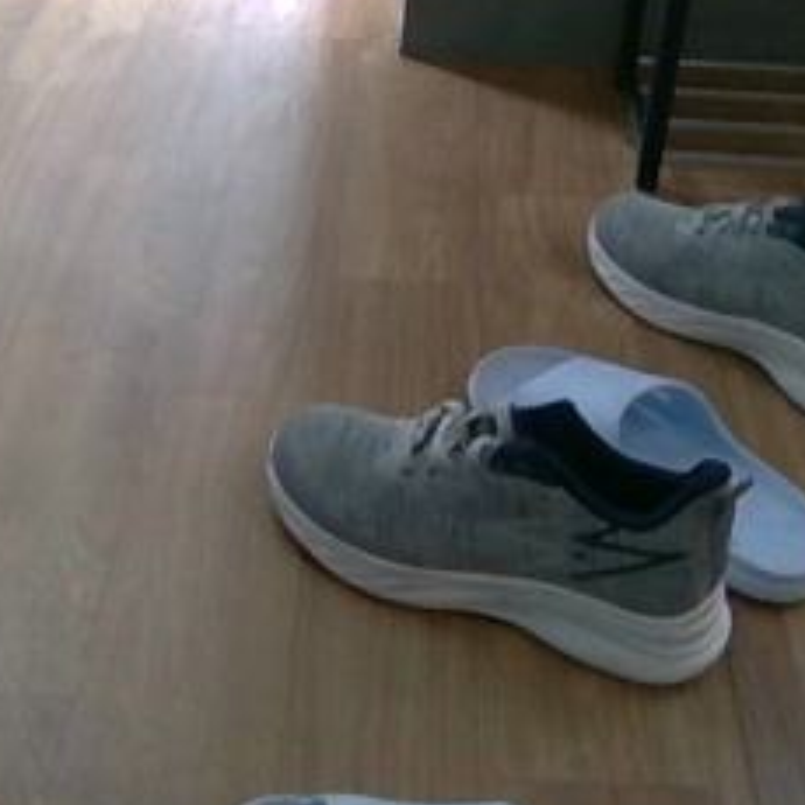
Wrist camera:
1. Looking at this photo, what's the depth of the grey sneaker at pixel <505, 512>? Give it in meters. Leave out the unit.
0.697
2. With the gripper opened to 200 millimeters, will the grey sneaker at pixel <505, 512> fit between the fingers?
yes
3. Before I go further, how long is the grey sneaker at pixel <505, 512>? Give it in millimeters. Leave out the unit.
244
